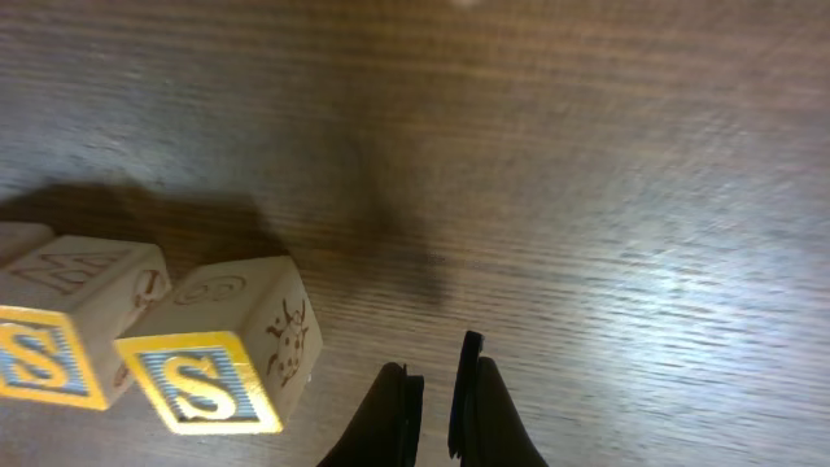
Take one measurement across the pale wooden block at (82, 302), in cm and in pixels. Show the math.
True size ≈ 4.2 cm
Endpoints: (72, 403), (89, 238)
Size in pixels = √((89 − 72)² + (403 − 238)²) = 166 px
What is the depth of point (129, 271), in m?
0.105
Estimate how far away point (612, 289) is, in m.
0.103
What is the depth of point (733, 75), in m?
0.079
